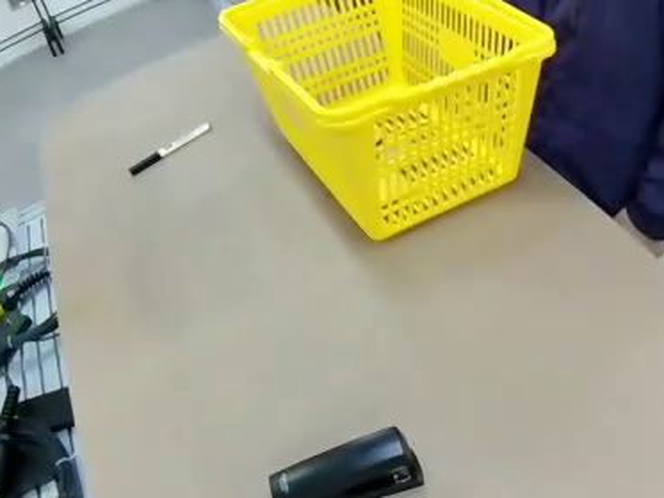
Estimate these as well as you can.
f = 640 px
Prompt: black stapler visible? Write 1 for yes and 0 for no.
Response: 1

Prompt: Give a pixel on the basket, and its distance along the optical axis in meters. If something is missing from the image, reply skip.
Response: (385, 64), 0.891 metres

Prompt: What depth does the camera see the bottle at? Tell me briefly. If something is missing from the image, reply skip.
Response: skip

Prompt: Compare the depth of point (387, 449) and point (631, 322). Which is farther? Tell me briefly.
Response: Point (631, 322), it's more distant.

